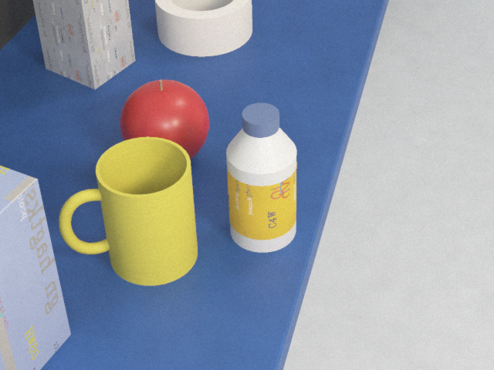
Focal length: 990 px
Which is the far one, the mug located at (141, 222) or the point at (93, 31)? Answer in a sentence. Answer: Between the mug located at (141, 222) and the point at (93, 31), the more distant from the lens is the point at (93, 31).
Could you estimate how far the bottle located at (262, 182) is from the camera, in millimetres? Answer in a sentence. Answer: Along the camera's viewing axis, the bottle located at (262, 182) is 801 mm out.
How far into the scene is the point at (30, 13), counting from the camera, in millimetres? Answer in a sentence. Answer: Looking through the camera, the point at (30, 13) is about 1151 mm away.
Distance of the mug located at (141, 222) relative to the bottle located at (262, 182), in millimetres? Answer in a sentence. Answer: Taking depth into account, the bottle located at (262, 182) and the mug located at (141, 222) are 103 mm apart.
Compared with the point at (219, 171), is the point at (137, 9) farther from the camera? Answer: yep
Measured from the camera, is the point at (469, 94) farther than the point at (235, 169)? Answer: yep
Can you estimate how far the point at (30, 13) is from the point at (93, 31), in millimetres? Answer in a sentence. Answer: The real-world distance between the point at (93, 31) and the point at (30, 13) is approximately 176 mm.
